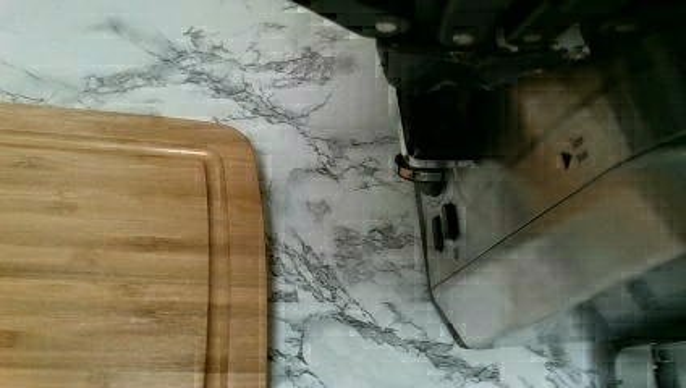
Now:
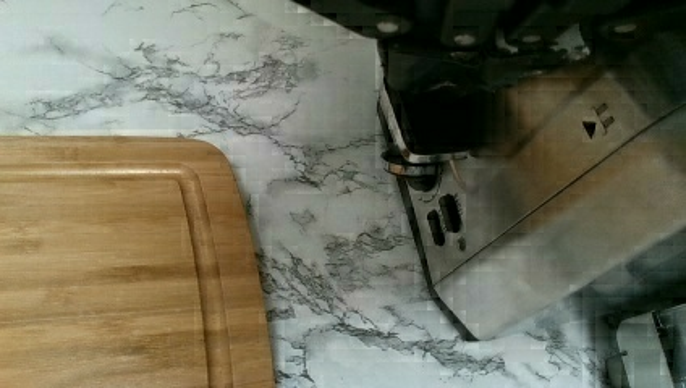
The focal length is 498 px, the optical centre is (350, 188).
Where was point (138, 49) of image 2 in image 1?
[187, 33]
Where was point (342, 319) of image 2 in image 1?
[342, 309]
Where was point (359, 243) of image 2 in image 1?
[370, 238]
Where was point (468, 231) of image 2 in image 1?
[463, 241]
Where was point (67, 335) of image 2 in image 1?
[88, 292]
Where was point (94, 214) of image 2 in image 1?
[125, 186]
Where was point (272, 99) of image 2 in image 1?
[305, 90]
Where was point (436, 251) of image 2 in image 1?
[437, 255]
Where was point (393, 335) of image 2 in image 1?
[391, 331]
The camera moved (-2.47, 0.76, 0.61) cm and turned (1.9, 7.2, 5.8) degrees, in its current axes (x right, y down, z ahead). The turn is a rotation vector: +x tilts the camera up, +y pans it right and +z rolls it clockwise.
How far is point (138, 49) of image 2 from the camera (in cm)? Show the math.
Same point in image 1: (187, 33)
Lens distortion: small
With the camera's turn undone = (187, 33) rotated by (-1.9, -7.2, -5.8) degrees = (101, 64)
Disparity in x = 101 - 138 = -37 px
Pixels from centre = 101 - 350 = -249 px
Depth = (focal length * move right - pixels from centre * move ahead) / disparity = (498 * (-2.47) - (-249) * 0.61) / (-37) = (-1230.06 - (-151.89)) / (-37) = -1078.17 / (-37) = 29.1 cm
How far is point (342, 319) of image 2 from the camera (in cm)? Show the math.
Same point in image 1: (342, 309)
Lens distortion: small
With the camera's turn undone = (342, 309) rotated by (-1.9, -7.2, -5.8) degrees = (292, 331)
Disparity in x = 292 - 342 = -50 px
Pixels from centre = 292 - 350 = -58 px
Depth = (focal length * move right - pixels from centre * move ahead) / disparity = (498 * (-2.47) - (-58) * 0.61) / (-50) = (-1230.06 - (-35.38)) / (-50) = -1194.68 / (-50) = 23.9 cm
